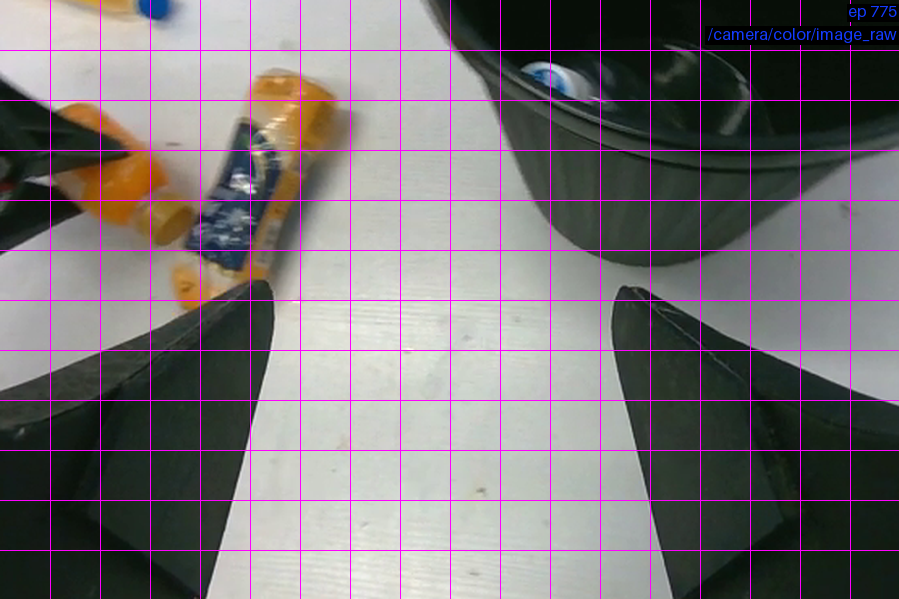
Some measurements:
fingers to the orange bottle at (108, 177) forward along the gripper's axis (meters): 0.228
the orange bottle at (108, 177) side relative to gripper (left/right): left
